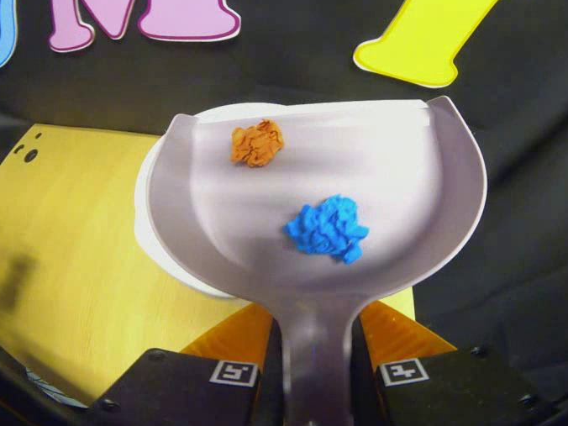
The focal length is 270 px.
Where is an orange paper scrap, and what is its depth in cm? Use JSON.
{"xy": [259, 139], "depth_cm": 19.1}
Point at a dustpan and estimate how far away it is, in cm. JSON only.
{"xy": [381, 152], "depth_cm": 18.0}
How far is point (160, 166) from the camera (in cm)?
16.7
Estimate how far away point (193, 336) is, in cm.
29.8
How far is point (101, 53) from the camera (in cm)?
28.1
